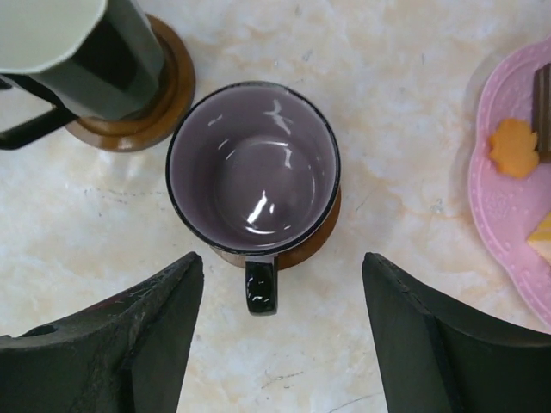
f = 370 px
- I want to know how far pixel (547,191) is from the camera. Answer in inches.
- about 10.6 inches
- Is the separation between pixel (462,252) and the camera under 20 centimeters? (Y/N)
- N
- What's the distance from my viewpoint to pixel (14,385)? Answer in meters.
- about 0.051 meters
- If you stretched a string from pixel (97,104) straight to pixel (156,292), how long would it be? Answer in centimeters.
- about 16.5 centimeters
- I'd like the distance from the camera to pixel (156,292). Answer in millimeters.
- about 101 millimeters
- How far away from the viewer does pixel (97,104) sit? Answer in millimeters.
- about 224 millimeters
